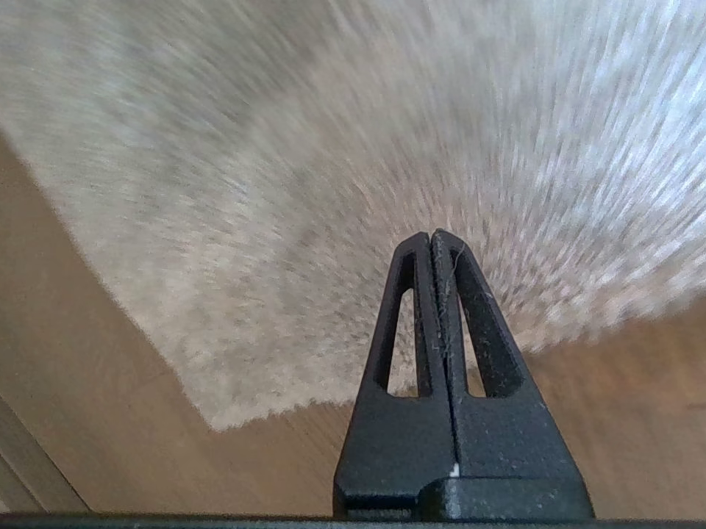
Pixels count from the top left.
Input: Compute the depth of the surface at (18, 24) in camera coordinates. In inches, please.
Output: The surface at (18, 24) sits about 10.3 inches away.
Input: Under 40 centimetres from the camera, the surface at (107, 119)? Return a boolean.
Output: true
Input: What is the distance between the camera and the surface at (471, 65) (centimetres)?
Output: 13.7 centimetres.
